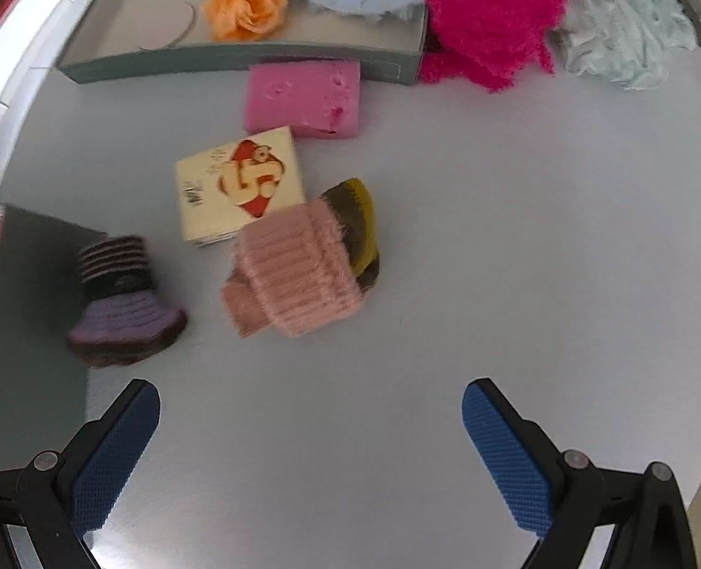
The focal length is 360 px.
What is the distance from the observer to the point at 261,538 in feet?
0.636

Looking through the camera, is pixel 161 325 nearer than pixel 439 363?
Yes

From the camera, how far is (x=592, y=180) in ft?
0.668

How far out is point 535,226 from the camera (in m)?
0.202

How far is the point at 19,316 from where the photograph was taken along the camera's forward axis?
0.131 meters

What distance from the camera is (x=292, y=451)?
197 mm

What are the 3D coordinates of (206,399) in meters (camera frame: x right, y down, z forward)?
(-0.085, 0.070, 0.199)

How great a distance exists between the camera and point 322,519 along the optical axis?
0.638 ft

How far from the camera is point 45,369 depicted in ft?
0.509

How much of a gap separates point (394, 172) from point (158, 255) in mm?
152

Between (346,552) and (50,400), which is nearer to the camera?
(50,400)

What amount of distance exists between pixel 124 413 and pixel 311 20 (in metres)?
0.253

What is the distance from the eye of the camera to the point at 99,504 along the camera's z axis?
5.8 centimetres

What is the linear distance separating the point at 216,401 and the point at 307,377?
0.058 meters

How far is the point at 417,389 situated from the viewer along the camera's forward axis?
19.8cm

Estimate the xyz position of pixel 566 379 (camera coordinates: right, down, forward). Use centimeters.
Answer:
(14.0, 6.0, 19.8)

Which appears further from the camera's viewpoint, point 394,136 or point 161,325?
point 394,136

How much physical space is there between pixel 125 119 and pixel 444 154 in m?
0.223

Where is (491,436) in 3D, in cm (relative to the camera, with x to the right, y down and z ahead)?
(4.1, 4.2, 9.1)

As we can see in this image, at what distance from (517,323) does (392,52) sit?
0.561ft

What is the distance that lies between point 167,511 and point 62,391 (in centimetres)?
11.0
